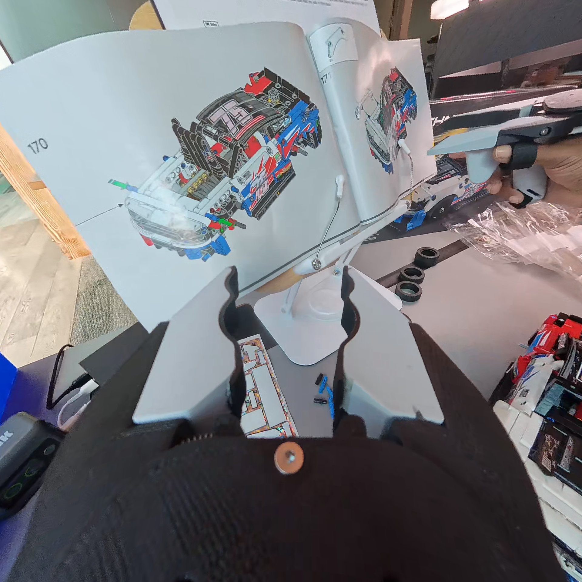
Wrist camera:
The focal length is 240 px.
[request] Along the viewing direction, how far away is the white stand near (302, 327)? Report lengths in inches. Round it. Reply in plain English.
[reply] The white stand near (302, 327) lies at roughly 16 inches from the camera.
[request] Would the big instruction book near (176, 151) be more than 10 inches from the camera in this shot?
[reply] Nope.
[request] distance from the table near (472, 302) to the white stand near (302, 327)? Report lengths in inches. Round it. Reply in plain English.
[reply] In the real scene, the table near (472, 302) and the white stand near (302, 327) are separated by 12 inches, point to point.
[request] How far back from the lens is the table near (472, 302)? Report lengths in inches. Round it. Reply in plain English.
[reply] Relative to the camera, the table near (472, 302) sits at a depth of 16 inches.
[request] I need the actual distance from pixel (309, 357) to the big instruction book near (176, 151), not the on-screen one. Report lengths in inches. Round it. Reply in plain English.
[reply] Straight-line distance, pixel (309, 357) to the big instruction book near (176, 151): 11 inches.
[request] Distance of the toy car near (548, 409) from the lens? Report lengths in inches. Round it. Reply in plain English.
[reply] In this image, the depth of the toy car near (548, 409) is roughly 9 inches.
